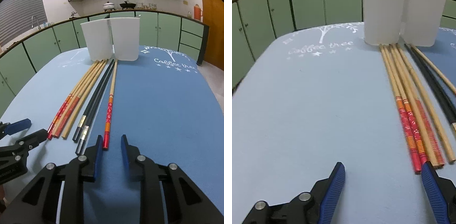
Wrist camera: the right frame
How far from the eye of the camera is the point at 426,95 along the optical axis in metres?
0.168

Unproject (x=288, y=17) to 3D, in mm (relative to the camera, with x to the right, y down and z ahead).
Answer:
(-792, -1206, 1766)

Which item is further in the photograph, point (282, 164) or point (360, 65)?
point (360, 65)

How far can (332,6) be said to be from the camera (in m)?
1.658

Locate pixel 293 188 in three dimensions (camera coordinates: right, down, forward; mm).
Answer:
(-47, 63, 124)

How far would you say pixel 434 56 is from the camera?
0.241m

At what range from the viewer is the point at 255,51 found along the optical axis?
1.367 m

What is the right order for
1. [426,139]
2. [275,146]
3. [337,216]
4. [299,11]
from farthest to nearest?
[299,11], [275,146], [426,139], [337,216]

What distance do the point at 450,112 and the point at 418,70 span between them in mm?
89

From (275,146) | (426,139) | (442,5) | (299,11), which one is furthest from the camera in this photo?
(299,11)

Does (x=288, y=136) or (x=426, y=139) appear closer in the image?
(x=426, y=139)

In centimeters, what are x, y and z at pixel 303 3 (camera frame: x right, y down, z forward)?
(-59.5, -135.3, 168.0)

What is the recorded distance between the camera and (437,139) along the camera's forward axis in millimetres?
134

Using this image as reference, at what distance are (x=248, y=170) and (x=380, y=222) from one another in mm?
136

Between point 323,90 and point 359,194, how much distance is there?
0.433 ft

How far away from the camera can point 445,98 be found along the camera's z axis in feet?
0.540

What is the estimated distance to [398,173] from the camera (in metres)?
0.119

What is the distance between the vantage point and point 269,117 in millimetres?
187

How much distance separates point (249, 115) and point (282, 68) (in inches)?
4.19

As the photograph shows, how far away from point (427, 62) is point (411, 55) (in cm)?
3.2

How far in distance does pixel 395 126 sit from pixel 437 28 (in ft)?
0.770

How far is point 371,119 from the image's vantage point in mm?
161

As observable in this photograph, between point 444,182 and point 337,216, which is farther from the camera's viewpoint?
point 337,216
